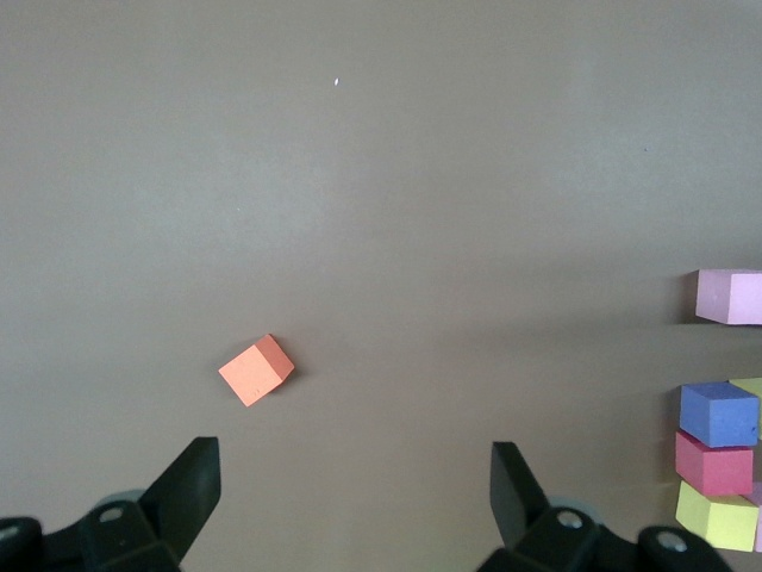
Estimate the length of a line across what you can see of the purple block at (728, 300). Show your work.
Physical size ≈ 6.3 cm
Endpoints: (728, 269), (728, 323)
Size in pixels = 323 - 269 = 54 px
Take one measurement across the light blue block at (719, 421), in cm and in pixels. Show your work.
Physical size ≈ 8.6 cm
Endpoints: (719, 381), (719, 446)
Size in pixels = 446 - 381 = 65 px
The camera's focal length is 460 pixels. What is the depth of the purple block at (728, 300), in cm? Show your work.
Distance from the camera = focal length * physical size / size in pixels = 460 * 6.3 / 54 = 53.7 cm
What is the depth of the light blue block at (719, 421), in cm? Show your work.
Distance from the camera = focal length * physical size / size in pixels = 460 * 8.6 / 65 = 60.9 cm
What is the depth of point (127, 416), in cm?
66.0
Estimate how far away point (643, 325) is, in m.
0.61
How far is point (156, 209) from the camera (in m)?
0.62
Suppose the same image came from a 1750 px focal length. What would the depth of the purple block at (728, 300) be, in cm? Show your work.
Distance from the camera = focal length * physical size / size in pixels = 1750 * 6.3 / 54 = 204.2 cm
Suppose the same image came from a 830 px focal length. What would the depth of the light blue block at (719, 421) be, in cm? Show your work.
Distance from the camera = focal length * physical size / size in pixels = 830 * 8.6 / 65 = 109.8 cm
